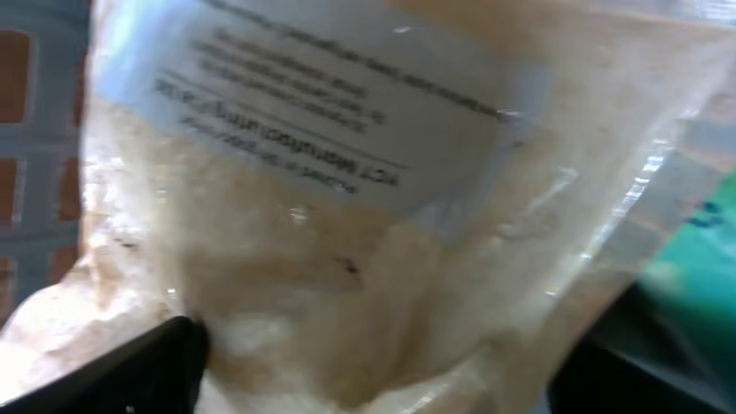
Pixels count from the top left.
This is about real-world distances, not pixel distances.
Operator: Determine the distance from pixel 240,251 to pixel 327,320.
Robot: about 2.6 cm
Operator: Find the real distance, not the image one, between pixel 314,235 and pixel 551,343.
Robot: about 6.1 cm
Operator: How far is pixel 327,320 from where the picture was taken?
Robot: about 8.9 cm
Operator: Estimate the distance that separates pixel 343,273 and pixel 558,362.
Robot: about 5.4 cm
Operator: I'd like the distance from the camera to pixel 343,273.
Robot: about 8.9 cm
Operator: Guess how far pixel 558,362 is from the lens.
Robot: about 8.5 cm
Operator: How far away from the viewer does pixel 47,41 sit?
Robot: about 10.1 cm
